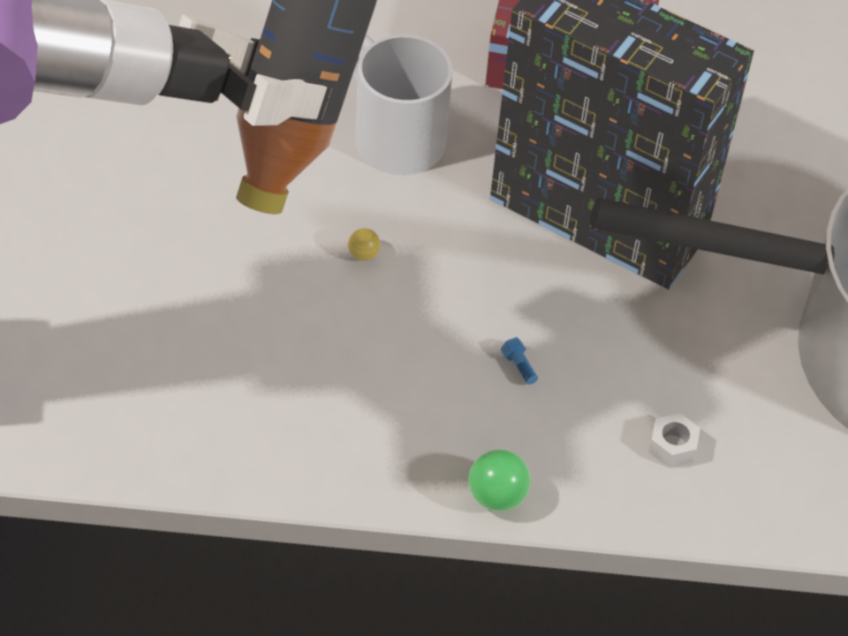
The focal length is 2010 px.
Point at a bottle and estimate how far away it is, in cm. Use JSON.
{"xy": [298, 55], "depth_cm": 116.9}
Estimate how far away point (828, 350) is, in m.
1.43
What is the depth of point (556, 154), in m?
1.48
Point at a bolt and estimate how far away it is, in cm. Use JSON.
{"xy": [519, 359], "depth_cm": 146.1}
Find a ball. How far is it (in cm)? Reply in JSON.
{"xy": [364, 244], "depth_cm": 150.6}
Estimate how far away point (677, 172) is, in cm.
142.4
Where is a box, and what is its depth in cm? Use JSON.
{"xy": [615, 121], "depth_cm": 142.4}
